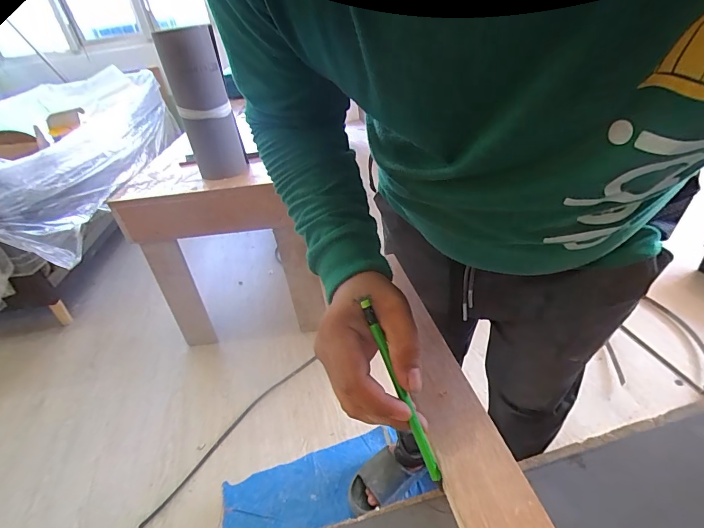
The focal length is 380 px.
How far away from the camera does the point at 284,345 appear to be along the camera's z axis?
4.801ft

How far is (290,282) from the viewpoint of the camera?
136.8 cm

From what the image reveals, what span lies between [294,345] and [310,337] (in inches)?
3.03

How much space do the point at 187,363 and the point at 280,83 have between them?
4.546 ft

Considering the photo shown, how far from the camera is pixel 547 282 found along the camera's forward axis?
491 mm

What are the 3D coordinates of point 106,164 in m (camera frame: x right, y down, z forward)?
(-1.570, -0.637, 2.416)

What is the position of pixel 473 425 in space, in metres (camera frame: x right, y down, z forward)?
(0.092, 0.122, 0.286)

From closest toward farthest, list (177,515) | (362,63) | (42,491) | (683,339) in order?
(362,63) < (177,515) < (42,491) < (683,339)

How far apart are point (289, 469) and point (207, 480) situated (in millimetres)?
230

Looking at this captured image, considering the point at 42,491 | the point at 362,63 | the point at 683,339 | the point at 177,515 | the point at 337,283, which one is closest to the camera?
the point at 362,63

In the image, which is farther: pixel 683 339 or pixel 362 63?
pixel 683 339

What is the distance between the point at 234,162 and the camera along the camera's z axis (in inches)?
48.84

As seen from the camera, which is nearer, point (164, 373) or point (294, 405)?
point (294, 405)

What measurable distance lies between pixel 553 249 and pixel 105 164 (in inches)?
109.29

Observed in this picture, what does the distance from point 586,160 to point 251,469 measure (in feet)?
3.77

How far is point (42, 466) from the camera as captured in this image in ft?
3.81

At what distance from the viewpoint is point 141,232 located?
1.20 metres

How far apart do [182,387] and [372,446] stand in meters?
0.73

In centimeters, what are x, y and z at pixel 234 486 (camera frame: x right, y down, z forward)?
(-32.4, 61.3, 104.0)

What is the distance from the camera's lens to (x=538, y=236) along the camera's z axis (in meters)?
0.31

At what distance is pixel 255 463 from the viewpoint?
1086mm

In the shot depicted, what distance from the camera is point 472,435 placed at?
0.28 metres
